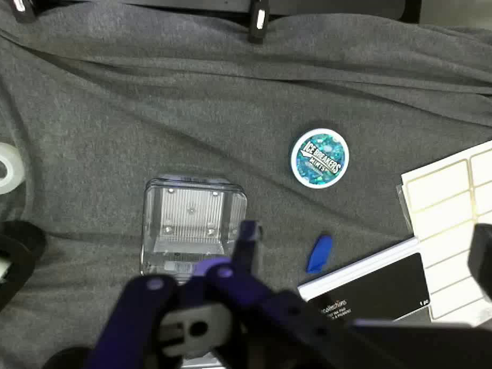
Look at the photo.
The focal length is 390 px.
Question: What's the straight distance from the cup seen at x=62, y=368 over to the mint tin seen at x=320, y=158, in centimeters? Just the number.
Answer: 39.7

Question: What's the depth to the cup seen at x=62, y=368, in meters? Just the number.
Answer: 0.461

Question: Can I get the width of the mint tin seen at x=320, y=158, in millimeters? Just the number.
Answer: 77

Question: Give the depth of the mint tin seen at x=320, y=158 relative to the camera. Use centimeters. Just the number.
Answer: 49.8

